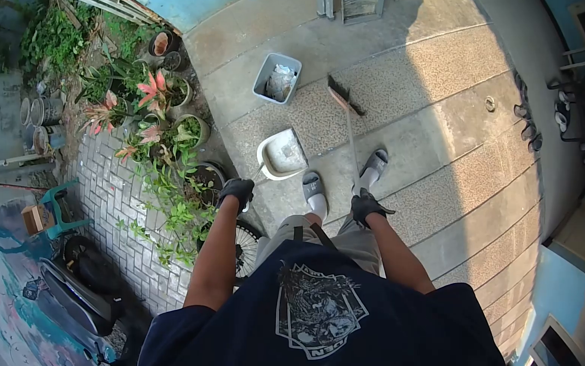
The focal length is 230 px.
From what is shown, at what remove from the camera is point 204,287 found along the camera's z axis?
1.167ft

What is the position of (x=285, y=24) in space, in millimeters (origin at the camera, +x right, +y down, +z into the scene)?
(-34, -1011, 1236)

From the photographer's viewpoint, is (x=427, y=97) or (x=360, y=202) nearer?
(x=360, y=202)

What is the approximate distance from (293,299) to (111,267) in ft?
7.12

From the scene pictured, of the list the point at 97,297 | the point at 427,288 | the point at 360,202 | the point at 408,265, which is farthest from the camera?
the point at 97,297

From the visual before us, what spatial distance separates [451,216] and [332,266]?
134.5 cm

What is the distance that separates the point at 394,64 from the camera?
3.897ft

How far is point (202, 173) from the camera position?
4.600 ft

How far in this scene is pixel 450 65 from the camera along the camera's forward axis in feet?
3.70

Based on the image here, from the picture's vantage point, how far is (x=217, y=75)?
131.0 cm

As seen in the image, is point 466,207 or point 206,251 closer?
point 206,251

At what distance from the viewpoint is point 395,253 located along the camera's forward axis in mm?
457

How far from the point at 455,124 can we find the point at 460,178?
0.35 meters

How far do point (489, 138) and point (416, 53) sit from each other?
2.586ft

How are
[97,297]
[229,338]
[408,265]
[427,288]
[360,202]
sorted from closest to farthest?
1. [229,338]
2. [427,288]
3. [408,265]
4. [360,202]
5. [97,297]

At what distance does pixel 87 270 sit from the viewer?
1297 millimetres

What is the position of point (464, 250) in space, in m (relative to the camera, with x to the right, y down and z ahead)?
(1.280, 0.500, 1.315)

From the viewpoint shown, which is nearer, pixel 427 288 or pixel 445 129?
pixel 427 288

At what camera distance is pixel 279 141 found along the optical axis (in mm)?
1328

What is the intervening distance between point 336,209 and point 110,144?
6.412 ft

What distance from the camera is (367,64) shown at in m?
1.21

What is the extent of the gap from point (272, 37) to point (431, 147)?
1.22 metres

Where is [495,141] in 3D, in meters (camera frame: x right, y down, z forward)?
(1.456, -0.286, 1.158)
